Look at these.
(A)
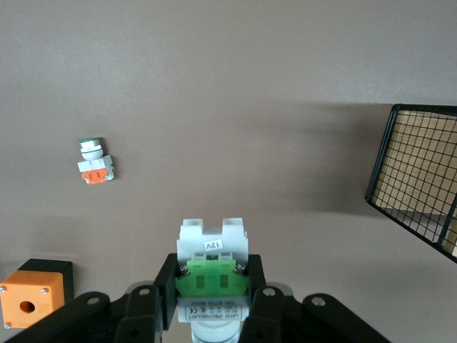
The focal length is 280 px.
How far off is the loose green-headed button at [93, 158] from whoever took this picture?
Roughly 38.7 centimetres
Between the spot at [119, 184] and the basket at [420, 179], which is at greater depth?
The spot at [119, 184]
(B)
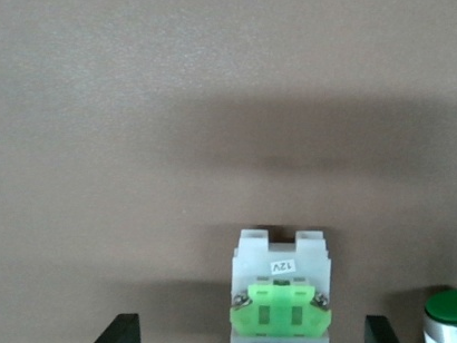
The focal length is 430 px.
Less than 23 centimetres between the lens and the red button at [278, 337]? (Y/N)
Y
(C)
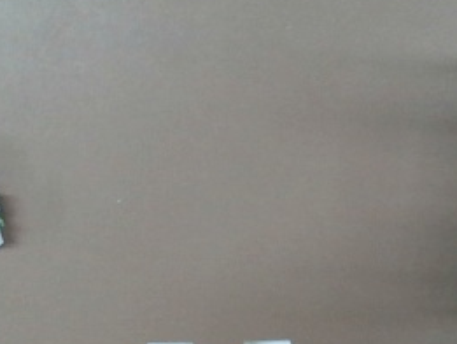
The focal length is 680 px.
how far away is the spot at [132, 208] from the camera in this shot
Roughly 45.0 centimetres
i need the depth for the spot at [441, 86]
Roughly 42.8 centimetres
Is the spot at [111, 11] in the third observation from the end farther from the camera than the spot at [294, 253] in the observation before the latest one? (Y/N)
Y
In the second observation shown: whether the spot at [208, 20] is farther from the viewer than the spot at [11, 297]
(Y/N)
N
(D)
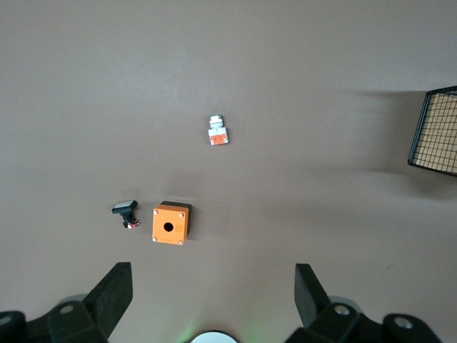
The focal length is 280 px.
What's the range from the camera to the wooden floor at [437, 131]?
Roughly 55.5 centimetres
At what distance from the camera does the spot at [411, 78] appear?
Roughly 56.9 centimetres
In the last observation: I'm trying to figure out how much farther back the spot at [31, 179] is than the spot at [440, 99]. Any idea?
Roughly 12.4 centimetres
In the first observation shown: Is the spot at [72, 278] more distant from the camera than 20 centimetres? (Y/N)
Y
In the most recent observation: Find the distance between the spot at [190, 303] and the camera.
Roughly 71.2 centimetres
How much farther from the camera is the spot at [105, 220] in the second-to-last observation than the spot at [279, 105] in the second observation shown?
28.1 centimetres
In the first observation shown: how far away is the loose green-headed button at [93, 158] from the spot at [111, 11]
Roughly 19.7 centimetres
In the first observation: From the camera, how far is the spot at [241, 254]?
Roughly 15.0 centimetres
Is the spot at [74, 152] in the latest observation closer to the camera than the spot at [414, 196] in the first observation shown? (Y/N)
N
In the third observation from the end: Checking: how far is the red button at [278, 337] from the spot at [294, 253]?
Roughly 3.2 centimetres
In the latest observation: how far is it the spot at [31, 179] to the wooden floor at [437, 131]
Roughly 92.4 centimetres
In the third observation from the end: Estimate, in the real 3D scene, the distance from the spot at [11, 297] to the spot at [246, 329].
Roughly 10.7 centimetres
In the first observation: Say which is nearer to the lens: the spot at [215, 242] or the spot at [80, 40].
The spot at [215, 242]
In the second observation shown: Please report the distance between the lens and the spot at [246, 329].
Roughly 15.8 centimetres
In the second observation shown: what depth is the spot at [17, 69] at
Roughly 18.0 centimetres
